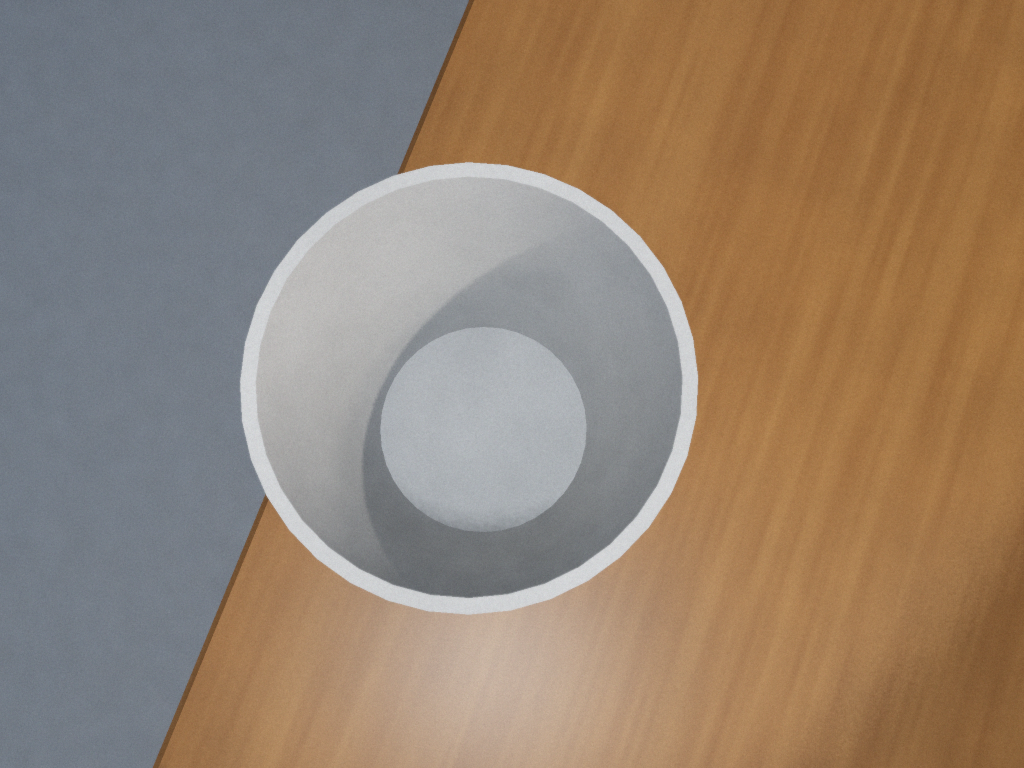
Q: Checking: how far is the cup at pixel (x=469, y=388) from my camera right now?
A: 26.8 cm
Q: Please tell me the depth of the surface at (x=649, y=686) as seen from the camera.
A: 25.8 cm
Q: Give me the depth of the surface at (x=665, y=628).
A: 26.1 cm
Q: Figure out the depth difference between the surface at (x=79, y=614) and the closer surface at (x=999, y=19)
A: 79.8 cm
Q: Can you tell how far the surface at (x=557, y=526) is from the camera?
A: 23.2 cm
Q: what is distance of the surface at (x=694, y=318) to the camera
A: 27.5 cm
Q: Tell me the distance from the viewpoint to the surface at (x=613, y=408).
A: 23.8 cm
Q: Straight-line distance, the cup at pixel (x=469, y=388) to the surface at (x=999, y=19)?
A: 19.2 cm
